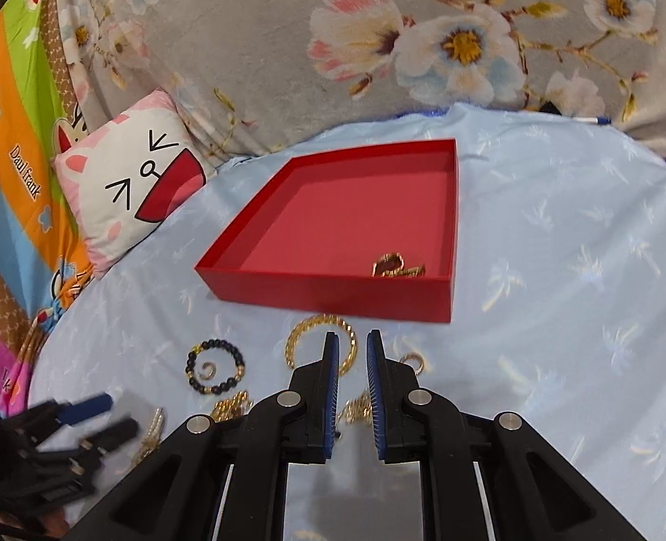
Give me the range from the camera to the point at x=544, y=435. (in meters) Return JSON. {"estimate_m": 0.120}
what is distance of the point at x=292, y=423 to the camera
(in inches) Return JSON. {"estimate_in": 2.8}
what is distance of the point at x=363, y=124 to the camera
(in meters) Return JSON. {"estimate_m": 0.512}
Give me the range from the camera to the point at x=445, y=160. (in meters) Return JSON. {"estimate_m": 0.346}
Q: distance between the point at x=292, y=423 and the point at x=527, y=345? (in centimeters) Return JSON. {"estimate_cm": 17.5}
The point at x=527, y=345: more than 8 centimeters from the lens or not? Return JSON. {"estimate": true}
